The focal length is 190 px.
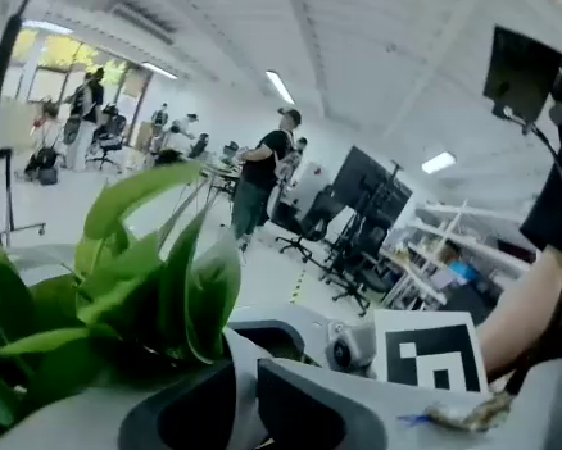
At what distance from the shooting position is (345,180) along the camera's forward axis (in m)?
2.426

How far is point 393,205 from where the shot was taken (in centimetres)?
257.3

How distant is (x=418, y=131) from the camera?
2.990m

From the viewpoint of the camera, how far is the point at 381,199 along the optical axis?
2.475 m

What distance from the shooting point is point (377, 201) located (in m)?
2.468

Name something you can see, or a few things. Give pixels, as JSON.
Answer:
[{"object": "leaves", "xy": [105, 300]}]
